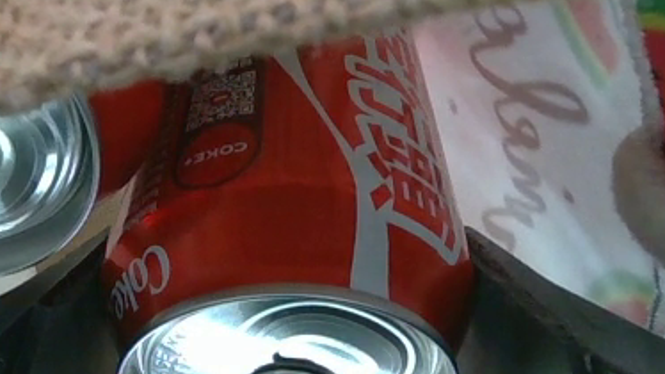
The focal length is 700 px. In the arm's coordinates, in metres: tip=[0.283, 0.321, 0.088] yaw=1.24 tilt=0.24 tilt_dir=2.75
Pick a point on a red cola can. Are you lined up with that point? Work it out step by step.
Red cola can: pixel (288, 278)
Going straight down, the gripper lands at: (289, 232)
Gap right in the picture ≈ 0.000 m
Gap up in the picture ≈ 0.032 m (measured in the arm's xy plane; from this camera angle, the point appears below the landing spot)
Picture right, in the arm's axes = (cos(yaw), sin(yaw)) = (cos(1.24), sin(1.24)) = (0.325, 0.946)
Picture up, in the arm's axes = (-sin(yaw), cos(yaw)) = (-0.946, 0.325)
Move = gap right · picture right + gap up · picture up = 0.000 · (0.325, 0.946) + 0.032 · (-0.946, 0.325) = (-0.030, 0.010) m
New position = tip + move = (0.283, 0.321) + (-0.030, 0.010) = (0.253, 0.331) m
Length of the move = √((-0.030)² + 0.010²) = 0.032 m
Lined up (within 0.02 m)? 0.032 ≥ 0.02, so no
